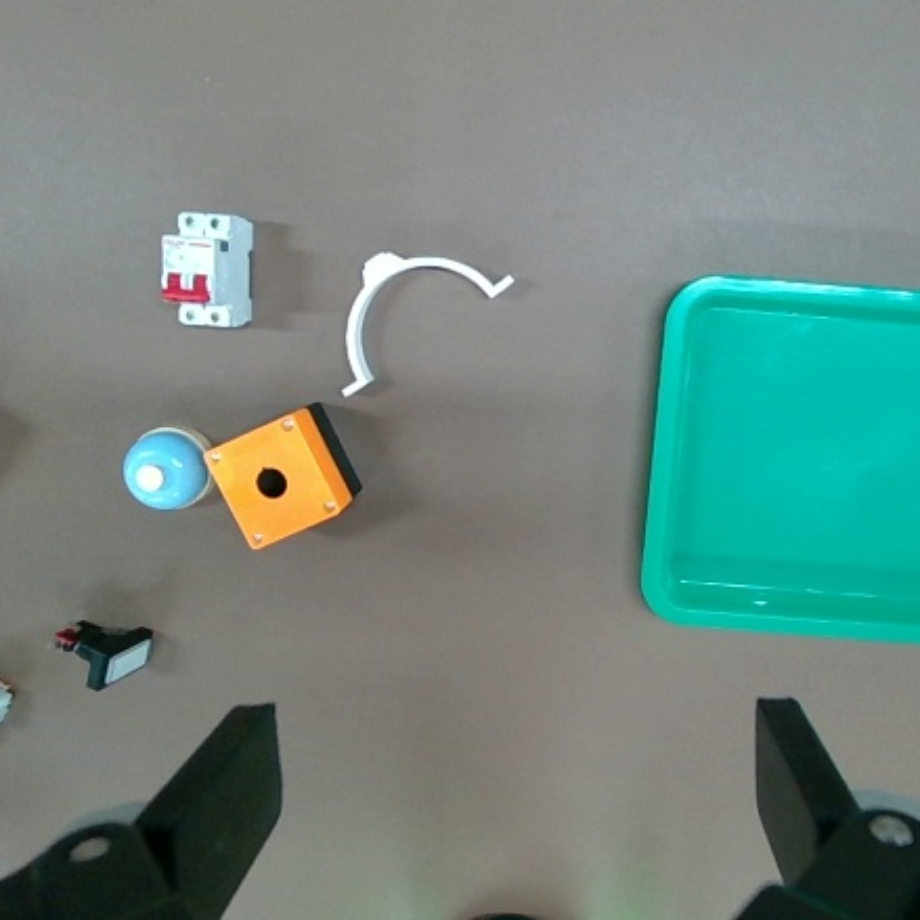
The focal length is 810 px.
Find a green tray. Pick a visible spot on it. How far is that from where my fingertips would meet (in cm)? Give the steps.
Where the fingertips would meet: at (517, 715), depth ~ 16.4 cm
Green tray: at (881, 460), depth ~ 61.8 cm
Ahead = object depth - fingertip depth = 61.8 - 16.4 = 45.4 cm
Right of the fingertips ~ 24.8 cm
Down from the fingertips ~ -2.9 cm
Straight-line distance = sqrt(ahead**2 + right**2 + down**2) = sqrt(45.4**2 + 24.8**2 + (-2.9)**2) = 51.8 cm
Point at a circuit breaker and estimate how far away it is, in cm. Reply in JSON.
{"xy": [206, 273], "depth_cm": 54.1}
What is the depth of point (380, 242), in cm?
59.7
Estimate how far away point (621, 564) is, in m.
0.64
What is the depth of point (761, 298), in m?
0.58
